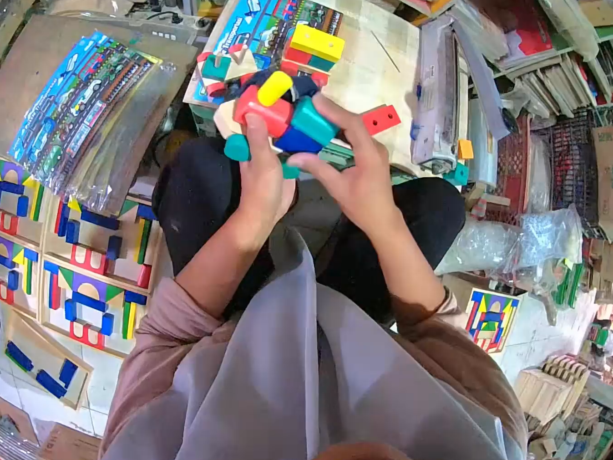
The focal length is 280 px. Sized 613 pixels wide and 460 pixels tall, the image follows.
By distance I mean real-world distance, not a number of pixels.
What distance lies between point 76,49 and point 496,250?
1.155 meters

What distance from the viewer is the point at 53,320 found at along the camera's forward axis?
0.576 metres

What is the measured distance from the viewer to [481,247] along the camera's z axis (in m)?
0.670

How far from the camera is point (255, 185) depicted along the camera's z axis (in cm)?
27.7

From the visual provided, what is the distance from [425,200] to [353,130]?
251 mm

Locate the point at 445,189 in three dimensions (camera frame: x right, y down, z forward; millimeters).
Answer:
(231, -67, 419)

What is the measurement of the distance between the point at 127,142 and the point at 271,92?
0.386 meters

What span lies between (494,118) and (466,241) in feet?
1.419

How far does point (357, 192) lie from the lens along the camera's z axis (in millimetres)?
269

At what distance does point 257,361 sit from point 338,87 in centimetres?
47.1

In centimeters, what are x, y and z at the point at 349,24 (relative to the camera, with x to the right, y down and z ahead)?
(10.4, -43.8, 47.5)

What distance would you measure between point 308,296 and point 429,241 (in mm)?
255

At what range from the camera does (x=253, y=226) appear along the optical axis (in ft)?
0.969

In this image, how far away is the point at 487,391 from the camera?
0.632 ft

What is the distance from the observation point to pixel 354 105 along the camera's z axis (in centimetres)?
49.3

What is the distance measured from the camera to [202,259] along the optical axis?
0.306 meters

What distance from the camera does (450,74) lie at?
18.43 inches

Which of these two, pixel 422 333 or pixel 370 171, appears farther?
pixel 422 333

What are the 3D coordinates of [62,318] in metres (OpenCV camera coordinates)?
(-0.749, 0.270, 0.585)
